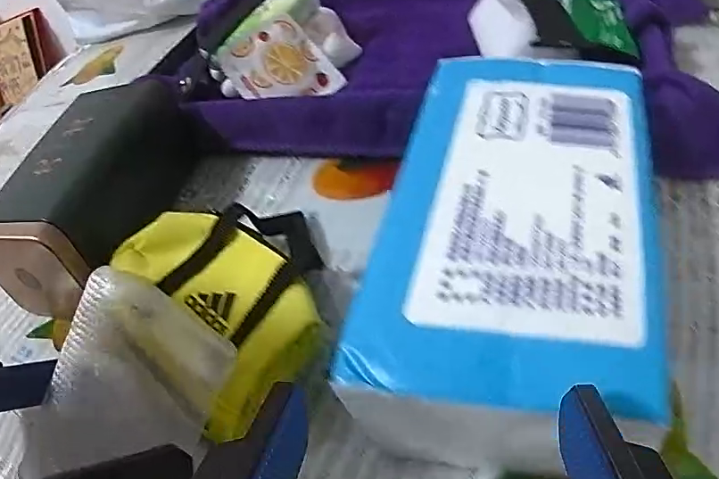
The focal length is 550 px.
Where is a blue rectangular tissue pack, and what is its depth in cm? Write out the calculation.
Location: (514, 281)
Endpoints: (369, 259), (663, 271)
Size in pixels = √((663 − 369)² + (271 − 259)²) = 294 px
Real size ≈ 8.6 cm
Depth = focal length × real size / size in pixels = 550 × 8.6 / 294 = 16.1 cm
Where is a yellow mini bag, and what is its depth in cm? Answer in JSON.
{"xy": [217, 265], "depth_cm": 22.2}
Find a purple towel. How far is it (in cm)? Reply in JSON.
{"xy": [405, 12], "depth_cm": 39.7}
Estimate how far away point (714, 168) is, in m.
0.245
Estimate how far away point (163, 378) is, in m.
0.186
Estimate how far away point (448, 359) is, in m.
0.137
